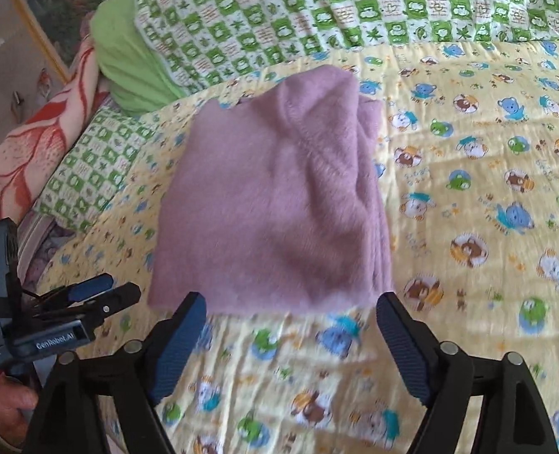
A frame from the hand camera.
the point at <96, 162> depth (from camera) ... 19.9 inches
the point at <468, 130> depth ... 8.2 inches
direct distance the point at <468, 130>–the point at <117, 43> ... 29.6 inches
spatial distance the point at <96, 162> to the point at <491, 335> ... 29.3 inches
